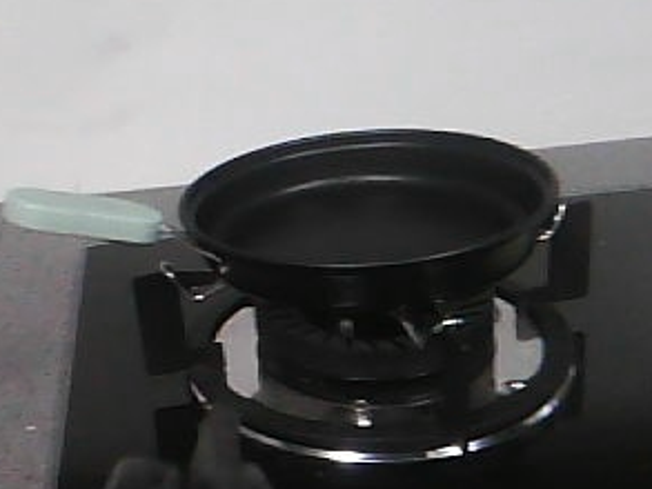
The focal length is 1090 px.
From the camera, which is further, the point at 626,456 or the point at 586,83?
the point at 586,83

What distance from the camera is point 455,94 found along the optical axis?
772mm

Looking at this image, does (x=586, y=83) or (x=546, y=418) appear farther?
(x=586, y=83)

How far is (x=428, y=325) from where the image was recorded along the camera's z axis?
44.2 centimetres

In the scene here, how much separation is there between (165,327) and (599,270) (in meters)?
0.250

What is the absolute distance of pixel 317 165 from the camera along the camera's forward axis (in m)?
0.558

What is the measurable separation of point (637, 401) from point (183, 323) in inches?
7.82

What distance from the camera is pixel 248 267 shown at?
43.6 centimetres

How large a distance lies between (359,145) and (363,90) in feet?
0.678

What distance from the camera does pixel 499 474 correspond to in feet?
1.441

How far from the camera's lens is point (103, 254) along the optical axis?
66.0 cm

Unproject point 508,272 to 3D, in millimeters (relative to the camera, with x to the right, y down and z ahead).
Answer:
(73, 11, 452)

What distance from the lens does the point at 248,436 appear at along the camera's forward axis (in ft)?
1.556

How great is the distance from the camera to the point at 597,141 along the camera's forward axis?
80.2 centimetres

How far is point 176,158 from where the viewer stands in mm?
761

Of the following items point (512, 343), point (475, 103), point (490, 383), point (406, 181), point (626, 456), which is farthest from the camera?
point (475, 103)

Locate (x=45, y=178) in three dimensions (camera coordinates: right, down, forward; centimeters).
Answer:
(-19.6, -4.7, 75.2)

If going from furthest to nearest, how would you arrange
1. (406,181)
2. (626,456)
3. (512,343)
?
1. (406,181)
2. (512,343)
3. (626,456)

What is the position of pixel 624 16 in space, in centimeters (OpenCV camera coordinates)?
(19.6, -15.1, 76.5)

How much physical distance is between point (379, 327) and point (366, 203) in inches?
4.05

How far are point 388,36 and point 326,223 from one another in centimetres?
24.9

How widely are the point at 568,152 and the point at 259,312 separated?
1.173 feet

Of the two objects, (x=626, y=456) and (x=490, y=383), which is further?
(x=490, y=383)
